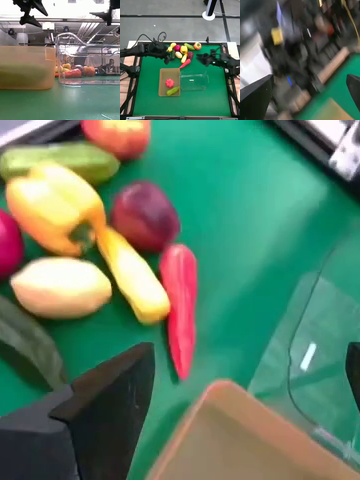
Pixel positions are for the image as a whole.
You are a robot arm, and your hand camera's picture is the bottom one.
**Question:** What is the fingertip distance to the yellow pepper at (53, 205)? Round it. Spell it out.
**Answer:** Twenty-seven centimetres

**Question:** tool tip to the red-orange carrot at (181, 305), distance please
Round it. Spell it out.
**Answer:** Twenty-four centimetres

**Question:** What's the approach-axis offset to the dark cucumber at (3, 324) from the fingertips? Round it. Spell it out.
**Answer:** Fifteen centimetres

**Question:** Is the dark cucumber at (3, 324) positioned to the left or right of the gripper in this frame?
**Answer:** Left

